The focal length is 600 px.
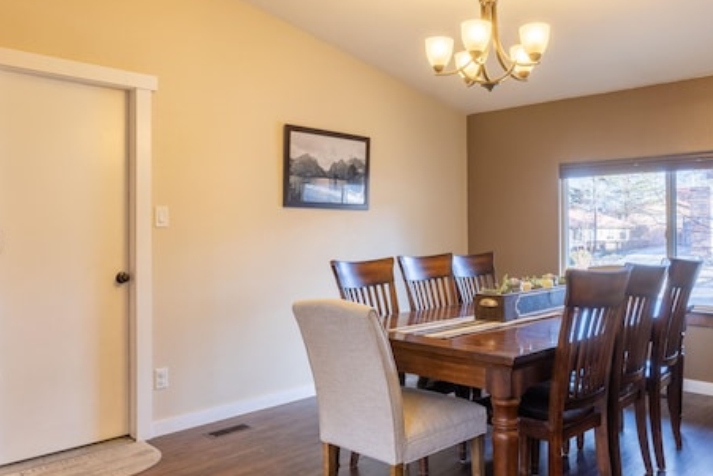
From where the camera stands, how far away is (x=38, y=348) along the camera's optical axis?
3115mm

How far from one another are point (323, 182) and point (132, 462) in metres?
2.06

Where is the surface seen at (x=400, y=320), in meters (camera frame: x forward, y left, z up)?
(2.82, -0.21, -0.39)

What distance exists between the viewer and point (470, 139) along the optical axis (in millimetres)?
5314

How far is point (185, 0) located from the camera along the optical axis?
11.6 feet

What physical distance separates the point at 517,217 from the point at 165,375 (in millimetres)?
3011

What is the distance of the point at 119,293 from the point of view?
11.1ft

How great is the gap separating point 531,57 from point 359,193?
80.8 inches

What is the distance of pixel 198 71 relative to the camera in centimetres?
358

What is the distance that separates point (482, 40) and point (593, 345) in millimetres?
1298

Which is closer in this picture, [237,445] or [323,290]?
[237,445]

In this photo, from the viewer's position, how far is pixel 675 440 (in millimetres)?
3001

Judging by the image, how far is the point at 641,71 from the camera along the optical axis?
3978mm

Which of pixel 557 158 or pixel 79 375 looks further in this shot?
pixel 557 158

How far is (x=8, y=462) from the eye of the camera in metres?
3.04

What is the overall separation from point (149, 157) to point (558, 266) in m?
3.14

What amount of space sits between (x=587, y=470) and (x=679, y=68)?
8.87 feet

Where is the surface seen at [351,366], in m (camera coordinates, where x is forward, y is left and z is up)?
(2.08, 0.01, -0.44)

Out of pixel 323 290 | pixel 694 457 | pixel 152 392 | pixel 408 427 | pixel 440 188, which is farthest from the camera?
pixel 440 188

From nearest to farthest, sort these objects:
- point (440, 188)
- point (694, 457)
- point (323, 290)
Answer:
point (694, 457), point (323, 290), point (440, 188)

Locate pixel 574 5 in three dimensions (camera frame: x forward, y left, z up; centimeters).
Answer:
(330, -124, 131)

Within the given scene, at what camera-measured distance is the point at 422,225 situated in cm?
493

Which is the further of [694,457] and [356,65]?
[356,65]
